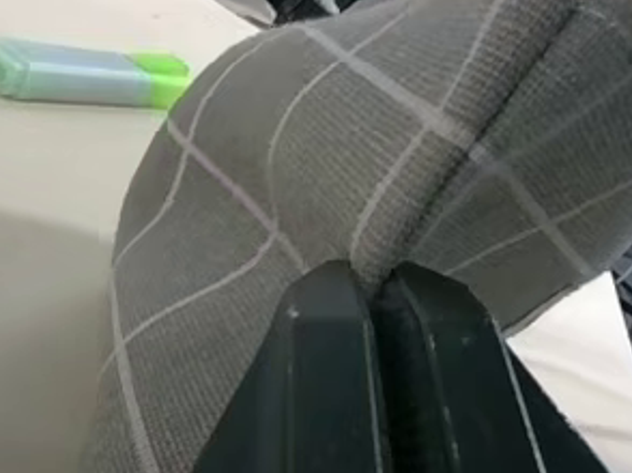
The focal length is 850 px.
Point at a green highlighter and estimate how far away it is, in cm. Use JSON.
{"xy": [26, 72], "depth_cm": 29.8}
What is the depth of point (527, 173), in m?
0.103
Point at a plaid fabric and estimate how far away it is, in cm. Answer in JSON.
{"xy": [484, 125], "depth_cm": 9.8}
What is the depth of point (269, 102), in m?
0.137
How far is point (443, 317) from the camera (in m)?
0.079
